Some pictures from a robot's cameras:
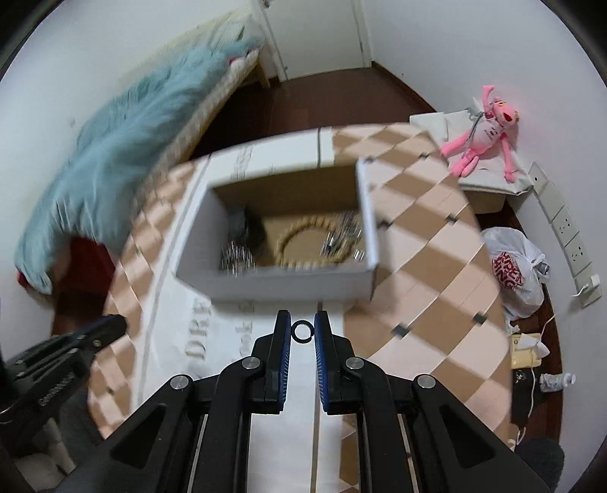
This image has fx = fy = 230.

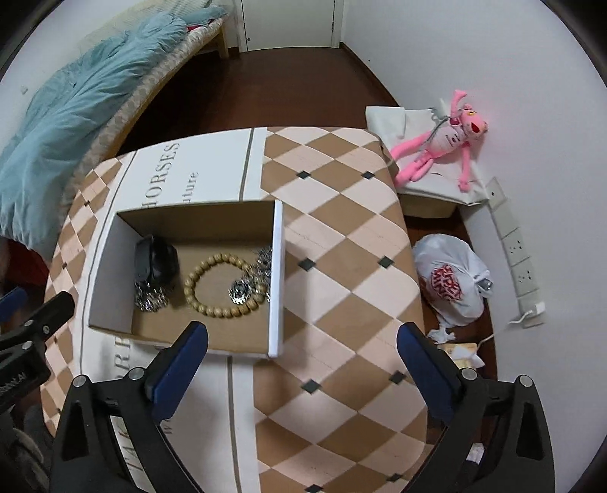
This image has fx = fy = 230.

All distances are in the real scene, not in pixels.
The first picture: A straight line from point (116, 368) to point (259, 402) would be 33 centimetres long.
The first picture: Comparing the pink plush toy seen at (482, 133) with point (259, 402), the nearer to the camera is point (259, 402).
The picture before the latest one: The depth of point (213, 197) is 26 centimetres.
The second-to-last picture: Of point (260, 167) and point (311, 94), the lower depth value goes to point (260, 167).
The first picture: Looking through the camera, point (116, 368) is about 23 centimetres away.
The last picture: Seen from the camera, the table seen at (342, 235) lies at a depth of 25 centimetres.
